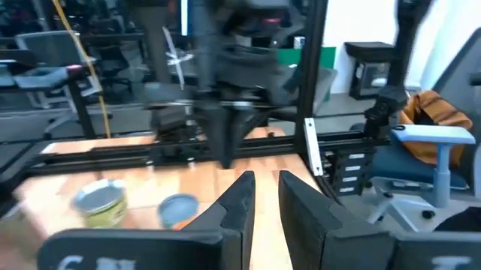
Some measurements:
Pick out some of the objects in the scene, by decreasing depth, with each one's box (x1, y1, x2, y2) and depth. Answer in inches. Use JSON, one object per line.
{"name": "gray office chair", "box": [15, 31, 102, 136], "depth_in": 83.6}
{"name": "blue office chair", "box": [368, 28, 481, 232], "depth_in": 45.2}
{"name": "brown leather bag", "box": [400, 91, 473, 166], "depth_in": 44.0}
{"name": "gray office chair", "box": [270, 66, 337, 122], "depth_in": 42.8}
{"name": "green tin can", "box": [73, 179, 127, 229], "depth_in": 13.4}

